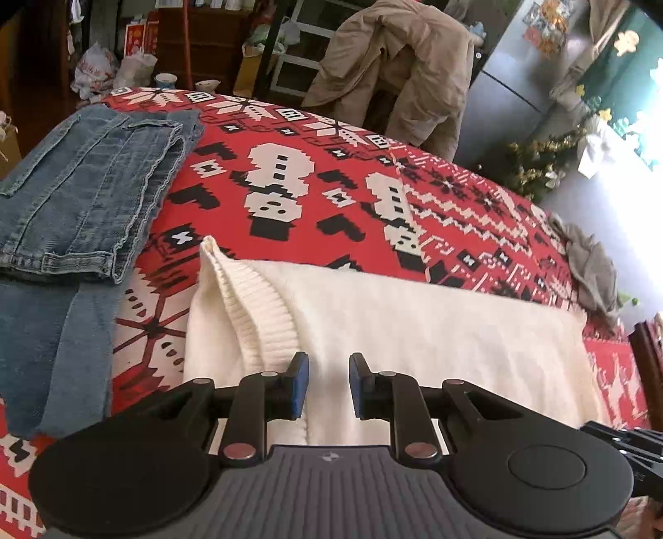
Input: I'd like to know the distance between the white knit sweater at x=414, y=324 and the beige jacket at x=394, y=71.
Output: 0.996 m
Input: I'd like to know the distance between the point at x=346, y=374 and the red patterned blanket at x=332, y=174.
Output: 0.219 m
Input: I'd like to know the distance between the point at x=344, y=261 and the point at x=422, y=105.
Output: 0.879 m
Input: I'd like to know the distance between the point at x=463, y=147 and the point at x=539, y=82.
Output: 0.619 m
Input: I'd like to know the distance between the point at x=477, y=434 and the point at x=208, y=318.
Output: 0.152 m
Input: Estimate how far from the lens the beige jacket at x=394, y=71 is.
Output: 0.839 m
